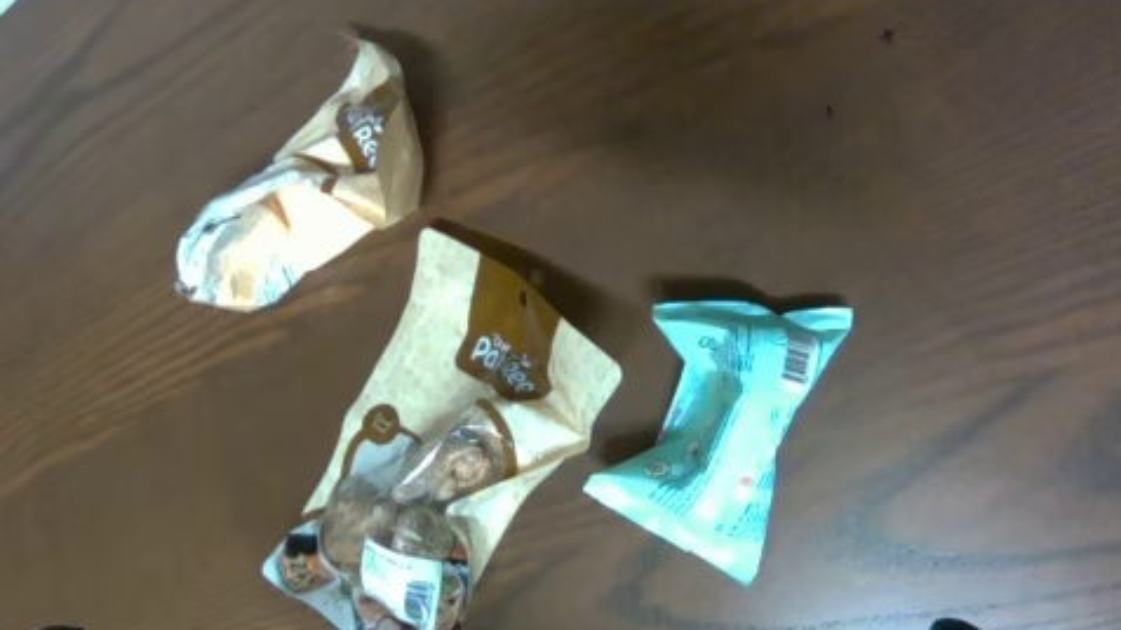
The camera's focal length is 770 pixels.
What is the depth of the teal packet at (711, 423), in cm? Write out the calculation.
Actual size ≈ 11.2 cm
Edges: (667, 539), (756, 306)
Apparent size = sqrt((756 - 667)^2 + (539 - 306)^2) = 249 px
Depth = focal length * actual size / apparent size = 770 * 11.2 / 249 = 34.6 cm
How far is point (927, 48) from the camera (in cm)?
33.2
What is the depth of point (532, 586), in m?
0.41
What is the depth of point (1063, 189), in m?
0.31
